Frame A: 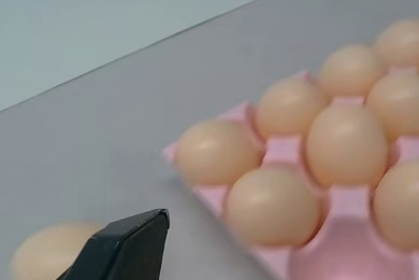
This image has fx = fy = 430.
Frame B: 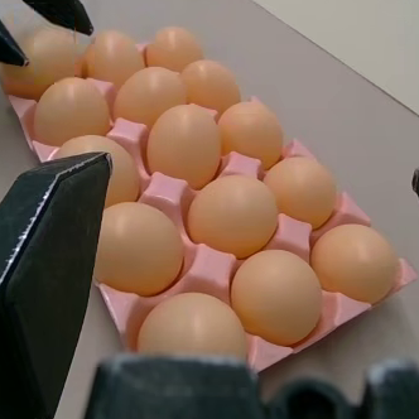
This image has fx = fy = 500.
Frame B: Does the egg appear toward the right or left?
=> right
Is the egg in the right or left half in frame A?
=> right
